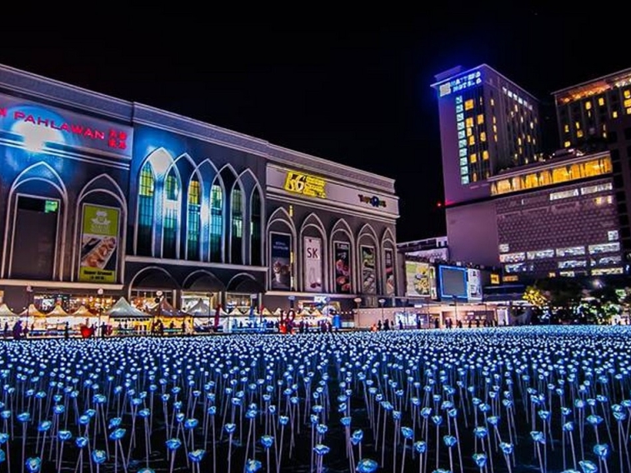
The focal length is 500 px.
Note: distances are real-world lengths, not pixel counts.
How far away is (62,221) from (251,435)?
44624mm

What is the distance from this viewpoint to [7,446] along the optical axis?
6.89 meters

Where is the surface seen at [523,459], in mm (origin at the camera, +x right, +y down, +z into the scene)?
(2873, 3087, 7155)

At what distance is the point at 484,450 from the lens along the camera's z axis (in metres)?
7.35

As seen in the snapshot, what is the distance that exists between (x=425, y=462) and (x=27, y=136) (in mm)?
48608

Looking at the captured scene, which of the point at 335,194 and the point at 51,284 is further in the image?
the point at 335,194

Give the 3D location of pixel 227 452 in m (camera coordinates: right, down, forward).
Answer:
(-1.30, 3.15, 7.34)

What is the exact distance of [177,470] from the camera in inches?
250

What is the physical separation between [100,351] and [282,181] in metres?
50.0

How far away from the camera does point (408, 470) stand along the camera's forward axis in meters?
6.59

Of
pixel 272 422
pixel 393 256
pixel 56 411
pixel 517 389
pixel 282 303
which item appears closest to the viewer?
pixel 56 411

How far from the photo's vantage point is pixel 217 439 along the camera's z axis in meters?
8.26

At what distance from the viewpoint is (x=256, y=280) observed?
198ft

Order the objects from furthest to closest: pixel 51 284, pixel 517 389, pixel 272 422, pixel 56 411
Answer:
pixel 51 284 > pixel 517 389 > pixel 272 422 > pixel 56 411

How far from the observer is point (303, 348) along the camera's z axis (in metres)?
20.6

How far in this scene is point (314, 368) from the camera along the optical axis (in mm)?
16019

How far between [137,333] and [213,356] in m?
28.6

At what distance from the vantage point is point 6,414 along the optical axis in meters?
6.52

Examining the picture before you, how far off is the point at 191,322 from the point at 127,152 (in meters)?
19.1

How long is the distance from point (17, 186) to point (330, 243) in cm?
4009

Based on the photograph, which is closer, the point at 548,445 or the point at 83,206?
the point at 548,445

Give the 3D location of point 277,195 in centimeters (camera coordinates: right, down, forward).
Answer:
(-507, -557, 6591)

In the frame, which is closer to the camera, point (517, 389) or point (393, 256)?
point (517, 389)
